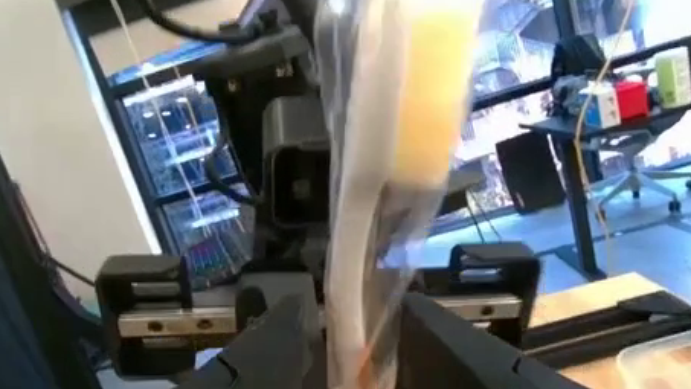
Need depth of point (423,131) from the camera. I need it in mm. 79 mm
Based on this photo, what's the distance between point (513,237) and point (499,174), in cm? 51.6 cm
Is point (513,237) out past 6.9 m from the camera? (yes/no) no
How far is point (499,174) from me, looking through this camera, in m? 3.684 m
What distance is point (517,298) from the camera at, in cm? 21.4 cm
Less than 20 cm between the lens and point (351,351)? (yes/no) yes
